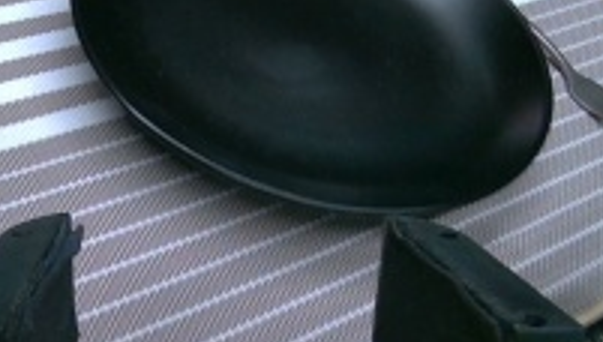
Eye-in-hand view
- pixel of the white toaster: not in this picture
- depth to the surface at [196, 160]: 22 centimetres
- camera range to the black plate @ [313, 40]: 31 centimetres
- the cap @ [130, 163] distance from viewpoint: not in frame
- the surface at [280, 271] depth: 24 centimetres
